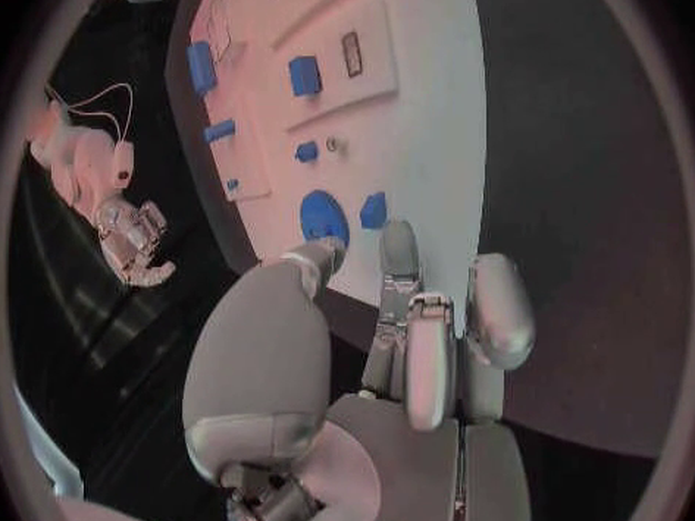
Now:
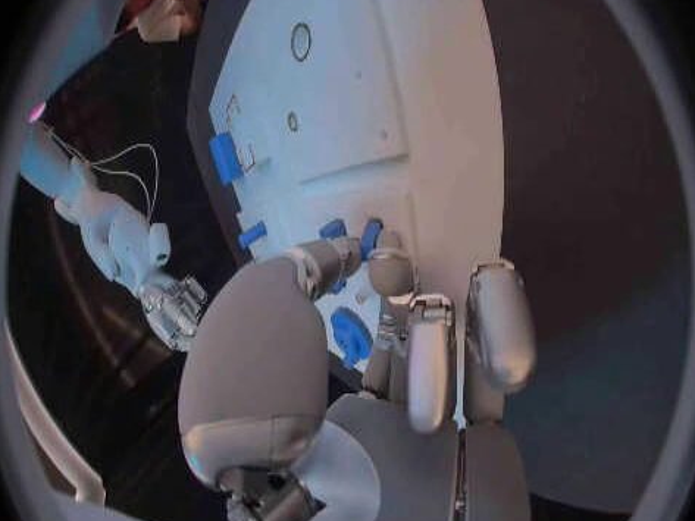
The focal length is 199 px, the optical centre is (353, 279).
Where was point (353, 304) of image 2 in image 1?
[324, 177]
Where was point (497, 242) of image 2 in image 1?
[477, 26]
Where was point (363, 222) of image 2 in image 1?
[336, 46]
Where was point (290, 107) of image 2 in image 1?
out of view
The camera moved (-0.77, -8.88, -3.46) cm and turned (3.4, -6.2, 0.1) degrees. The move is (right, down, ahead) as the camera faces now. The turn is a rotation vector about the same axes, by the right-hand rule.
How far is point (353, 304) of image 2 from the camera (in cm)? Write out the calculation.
Same point in image 1: (324, 177)
Lens distortion: too large to triangulate
Depth by eye ≈ 21.8 cm
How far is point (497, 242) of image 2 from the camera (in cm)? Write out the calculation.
Same point in image 1: (477, 26)
Lens distortion: too large to triangulate
Depth by eye ≈ 9.3 cm
